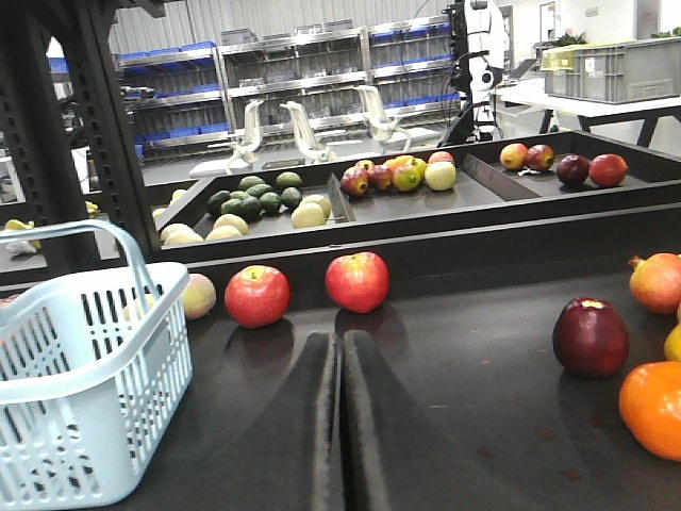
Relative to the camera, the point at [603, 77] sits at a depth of 2.10 metres.
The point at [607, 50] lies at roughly 2.03 metres from the camera.
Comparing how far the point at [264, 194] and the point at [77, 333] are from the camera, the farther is the point at [264, 194].
